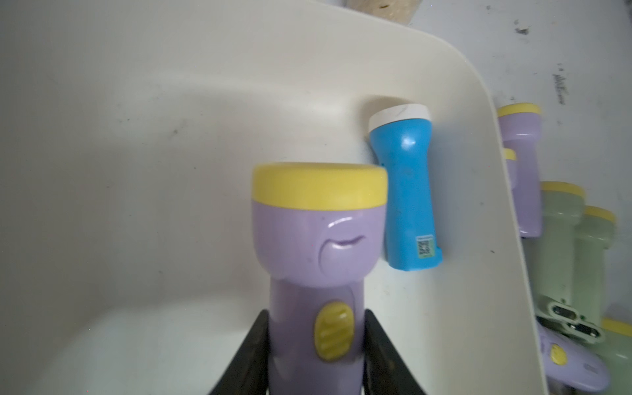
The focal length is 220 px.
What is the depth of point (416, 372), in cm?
17.6
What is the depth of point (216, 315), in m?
0.146
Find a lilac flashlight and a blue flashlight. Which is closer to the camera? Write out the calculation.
Lilac flashlight: pixel (318, 239), depth ≈ 6.1 cm
Blue flashlight: pixel (405, 191), depth ≈ 16.6 cm
Depths: 6.1 < 16.6
Closer to the camera: lilac flashlight
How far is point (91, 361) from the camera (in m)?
0.124
